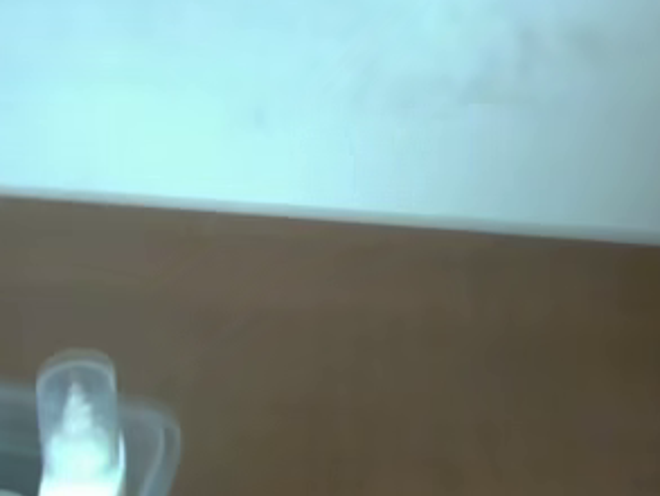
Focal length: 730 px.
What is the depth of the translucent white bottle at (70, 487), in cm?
26.1
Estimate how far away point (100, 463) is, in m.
0.268
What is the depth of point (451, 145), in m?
0.651
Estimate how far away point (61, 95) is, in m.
0.669
